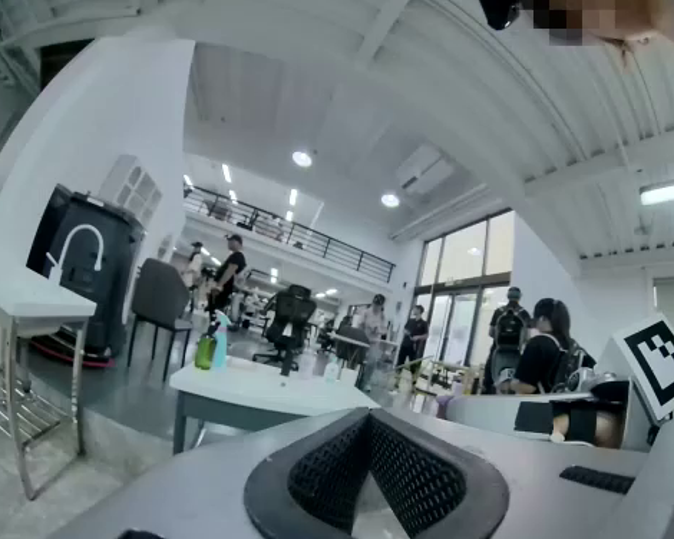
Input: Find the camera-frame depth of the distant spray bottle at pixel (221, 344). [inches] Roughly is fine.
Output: That's 29in.
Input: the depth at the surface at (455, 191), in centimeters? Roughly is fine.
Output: Depth: 537cm.
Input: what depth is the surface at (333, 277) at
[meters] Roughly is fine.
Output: It's 6.89m away.
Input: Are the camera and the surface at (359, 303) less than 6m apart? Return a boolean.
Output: false
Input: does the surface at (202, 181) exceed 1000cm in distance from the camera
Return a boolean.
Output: false
